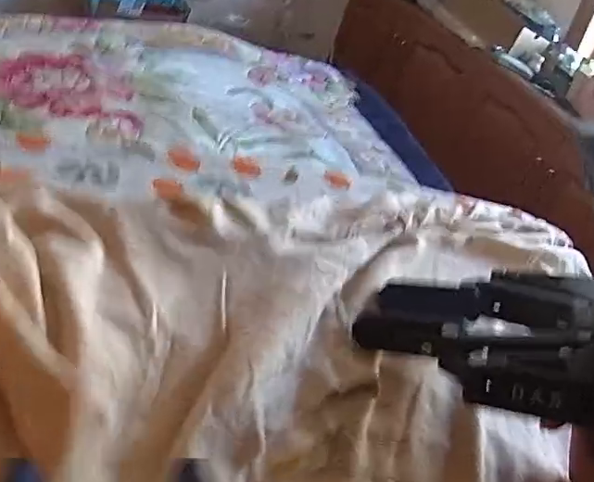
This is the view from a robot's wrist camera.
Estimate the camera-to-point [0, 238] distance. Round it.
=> It's roughly 8 inches from the lens.
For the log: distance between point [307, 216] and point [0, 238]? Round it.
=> It comes to 7 inches.
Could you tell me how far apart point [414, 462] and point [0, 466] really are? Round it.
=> Somewhere around 7 inches.
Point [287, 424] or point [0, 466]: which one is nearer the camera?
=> That's point [0, 466].
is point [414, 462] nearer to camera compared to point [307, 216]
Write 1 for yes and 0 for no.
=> 1
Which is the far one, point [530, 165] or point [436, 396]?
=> I'd go with point [530, 165].
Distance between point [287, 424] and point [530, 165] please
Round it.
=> I'd say 62 inches.
